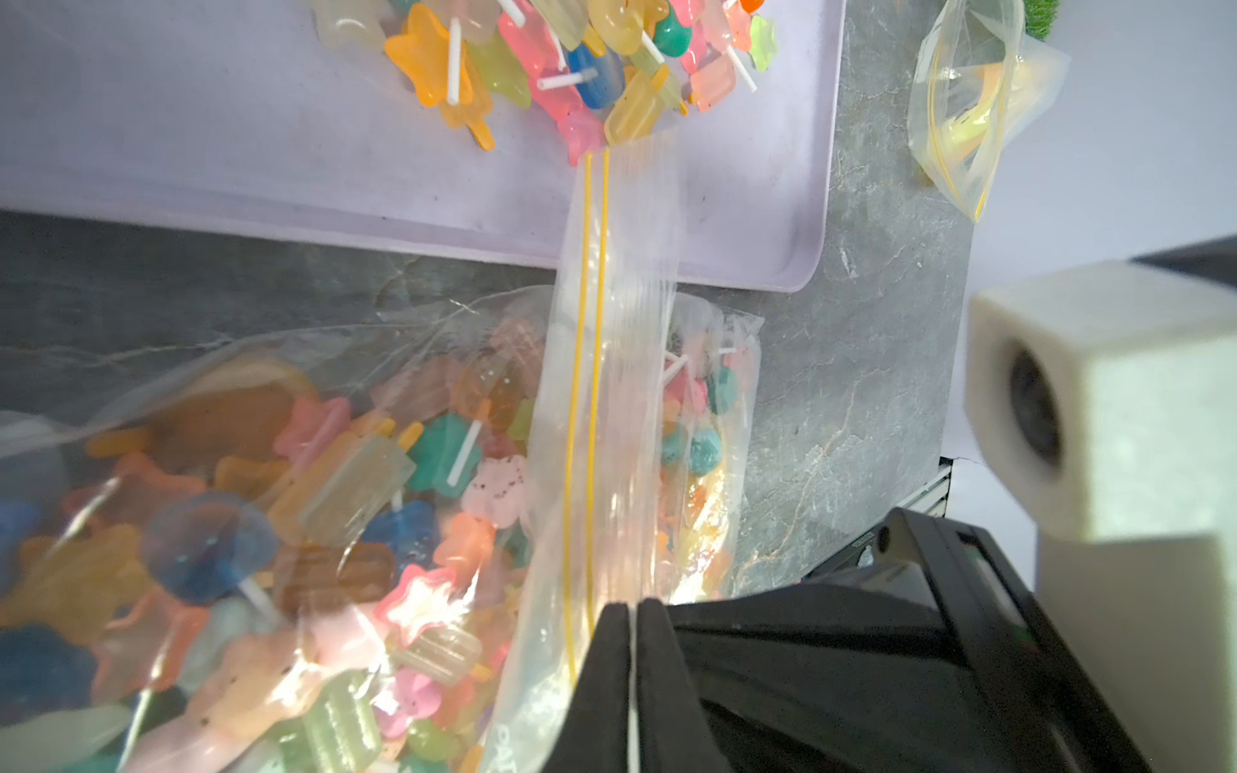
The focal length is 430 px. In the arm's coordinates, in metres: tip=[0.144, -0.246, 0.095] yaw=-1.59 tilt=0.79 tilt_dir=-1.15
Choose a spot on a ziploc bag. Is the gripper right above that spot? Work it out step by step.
Ziploc bag: pixel (264, 545)
Where the gripper would land: (505, 533)
Gap right in the image ≈ -0.056 m
Gap up in the image ≈ 0.016 m (measured in the arm's xy plane; from this camera angle, the point appears below the landing spot)
Image right, in the arm's axes = (cos(yaw), sin(yaw)) = (cos(-1.59), sin(-1.59)) = (-0.019, -1.000)
Image up, in the arm's axes = (-sin(yaw), cos(yaw)) = (1.000, -0.019)
Move = gap right × image right + gap up × image up = -0.056 × (-0.019, -1.000) + 0.016 × (1.000, -0.019) = (0.017, 0.056) m
New position = tip + move = (0.144, -0.246) + (0.017, 0.056) = (0.161, -0.190) m
Length of the move = √(0.017² + 0.056²) = 0.059 m
Lined up (within 0.02 m)? 0.059 ≥ 0.02, so no
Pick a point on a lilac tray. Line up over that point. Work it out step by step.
Lilac tray: pixel (182, 114)
Where the gripper would land: (505, 533)
Gap right in the image ≈ -0.060 m
Gap up in the image ≈ 0.103 m
Image right, in the arm's axes = (cos(yaw), sin(yaw)) = (cos(-1.59), sin(-1.59)) = (-0.019, -1.000)
Image up, in the arm's axes = (-sin(yaw), cos(yaw)) = (1.000, -0.019)
Move = gap right × image right + gap up × image up = -0.060 × (-0.019, -1.000) + 0.103 × (1.000, -0.019) = (0.104, 0.058) m
New position = tip + move = (0.144, -0.246) + (0.104, 0.058) = (0.248, -0.188) m
Length of the move = √(0.104² + 0.058²) = 0.119 m
Lined up already (within 0.02 m)? 0.119 ≥ 0.02, so no
